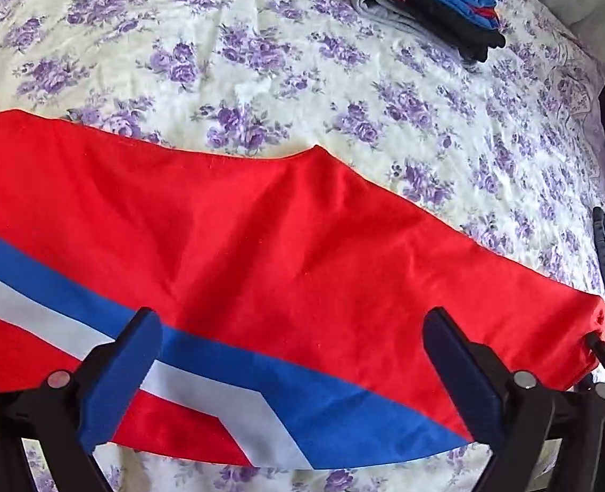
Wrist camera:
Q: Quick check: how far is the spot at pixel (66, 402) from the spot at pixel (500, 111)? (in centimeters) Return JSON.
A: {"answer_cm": 54.0}
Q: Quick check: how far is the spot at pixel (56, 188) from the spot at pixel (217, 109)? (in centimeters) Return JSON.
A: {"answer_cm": 12.8}
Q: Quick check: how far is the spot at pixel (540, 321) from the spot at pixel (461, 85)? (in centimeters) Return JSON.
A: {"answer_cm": 30.7}
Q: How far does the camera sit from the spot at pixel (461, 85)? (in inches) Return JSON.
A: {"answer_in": 14.2}
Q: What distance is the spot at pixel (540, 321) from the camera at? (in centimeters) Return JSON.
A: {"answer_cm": 23.8}
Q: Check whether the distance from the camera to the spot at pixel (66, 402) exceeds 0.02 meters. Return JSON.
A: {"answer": true}
